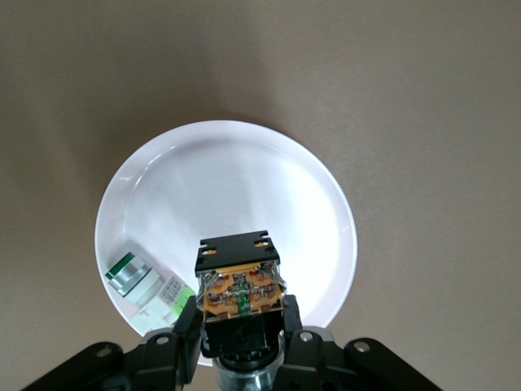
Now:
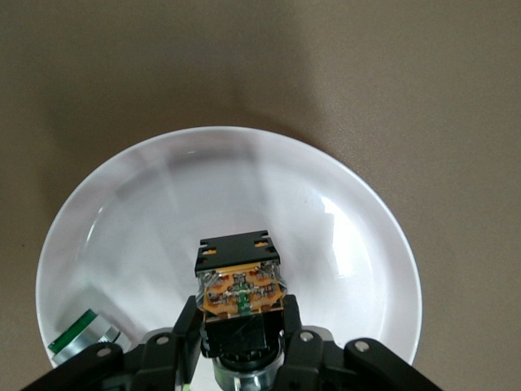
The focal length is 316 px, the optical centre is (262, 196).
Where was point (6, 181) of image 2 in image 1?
[68, 166]
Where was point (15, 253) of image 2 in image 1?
[75, 218]
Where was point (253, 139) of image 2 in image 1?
[236, 128]
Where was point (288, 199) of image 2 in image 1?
[264, 169]
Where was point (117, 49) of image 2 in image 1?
[142, 72]
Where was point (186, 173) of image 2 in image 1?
[192, 155]
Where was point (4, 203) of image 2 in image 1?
[67, 182]
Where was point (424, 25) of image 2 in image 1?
[348, 45]
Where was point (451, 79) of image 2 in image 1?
[370, 80]
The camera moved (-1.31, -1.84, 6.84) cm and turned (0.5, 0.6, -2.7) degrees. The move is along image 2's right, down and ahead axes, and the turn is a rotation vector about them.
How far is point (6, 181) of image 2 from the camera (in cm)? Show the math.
In image 1: (68, 166)
Lens distortion: small
Corrected for the turn = (68, 166) rotated by (-0.5, -0.6, 2.7) degrees = (65, 159)
Disparity in x = 65 - 6 = 59 px
Pixels from centre = 65 - 262 = -197 px
Depth = (focal length * move right - pixels from centre * move ahead) / disparity = (316 * (-1.31) - (-197) * 6.84) / 59 = (-413.96 - (-1347.48)) / 59 = 933.52 / 59 = 15.8 cm
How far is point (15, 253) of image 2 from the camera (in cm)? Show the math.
In image 1: (75, 218)
Lens distortion: small
Corrected for the turn = (75, 218) rotated by (-0.5, -0.6, 2.7) degrees = (70, 212)
Disparity in x = 70 - 15 = 55 px
Pixels from centre = 70 - 262 = -192 px
Depth = (focal length * move right - pixels from centre * move ahead) / disparity = (316 * (-1.31) - (-192) * 6.84) / 55 = (-413.96 - (-1313.28)) / 55 = 899.32 / 55 = 16.4 cm
